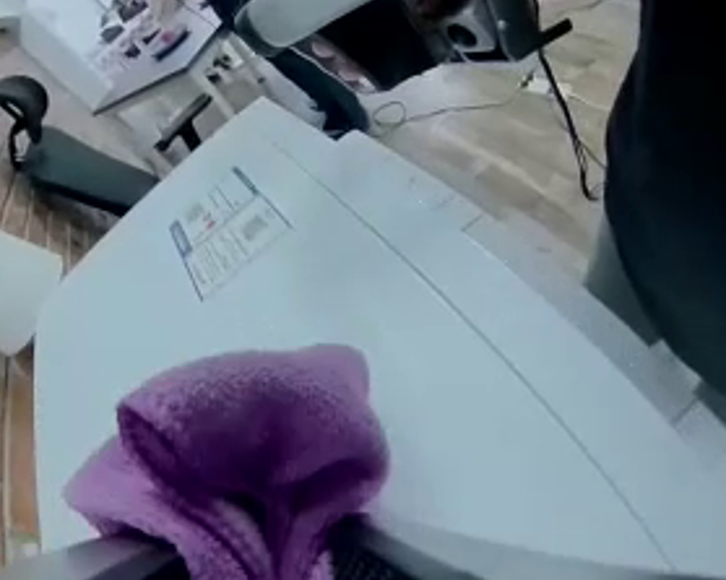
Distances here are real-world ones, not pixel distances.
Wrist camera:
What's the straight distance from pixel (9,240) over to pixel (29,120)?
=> I get 53.9 cm.
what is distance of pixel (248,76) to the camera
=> I'd say 265.3 cm.
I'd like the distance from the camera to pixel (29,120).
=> 66.9 cm.
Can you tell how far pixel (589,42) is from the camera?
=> That's 170.9 cm.
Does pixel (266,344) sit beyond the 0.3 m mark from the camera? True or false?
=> False
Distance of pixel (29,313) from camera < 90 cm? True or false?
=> True
